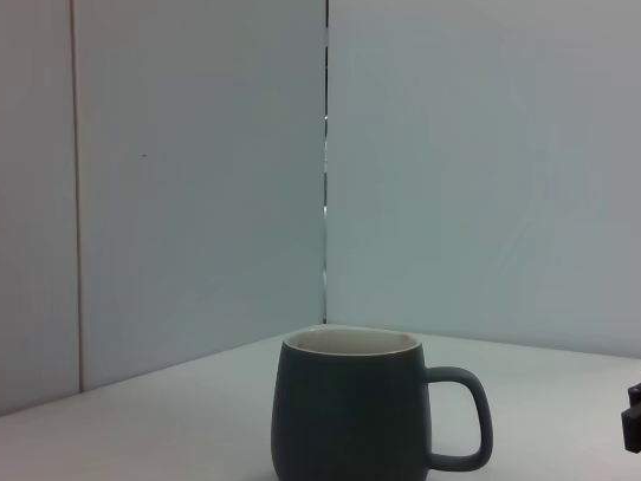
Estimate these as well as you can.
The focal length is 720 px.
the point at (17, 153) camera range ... 0.544 metres
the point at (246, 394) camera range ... 0.612 metres
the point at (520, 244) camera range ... 0.817 metres
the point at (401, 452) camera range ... 0.386 metres
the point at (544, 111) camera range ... 0.793 metres
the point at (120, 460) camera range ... 0.462 metres
